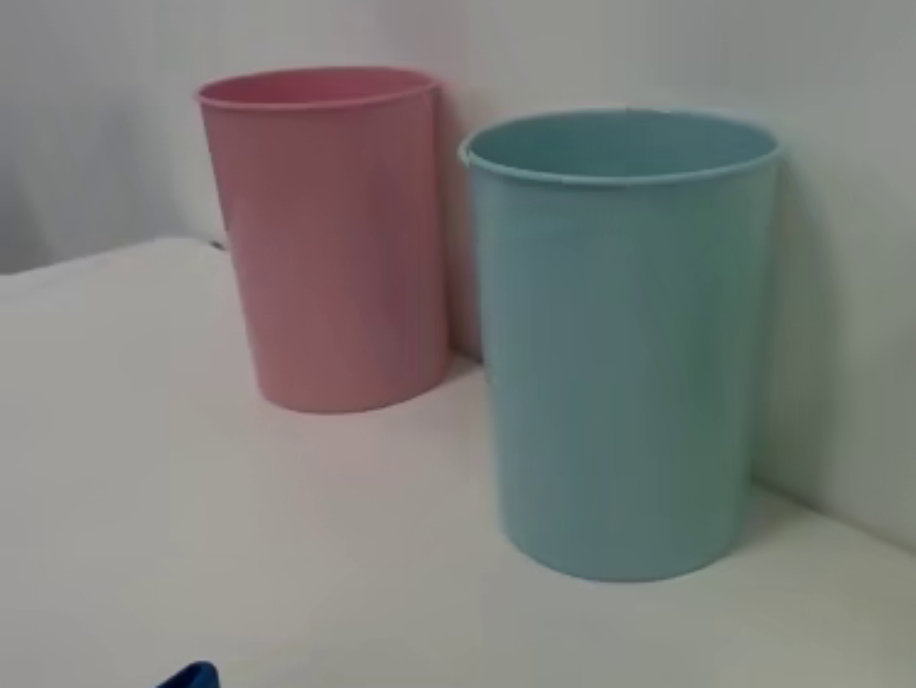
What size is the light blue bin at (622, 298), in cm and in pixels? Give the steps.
Actual size ≈ 26.5 cm
Edge pixels: (620, 111), (620, 578)
Size in pixels = 578 - 111 = 467 px
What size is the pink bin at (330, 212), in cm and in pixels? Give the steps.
Actual size ≈ 26.4 cm
Edge pixels: (317, 70), (331, 411)
Size in pixels = √((331 - 317)² + (411 - 70)²) = 341 px
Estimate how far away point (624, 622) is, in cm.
49.9
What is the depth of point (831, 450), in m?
0.56
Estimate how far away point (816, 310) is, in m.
0.54
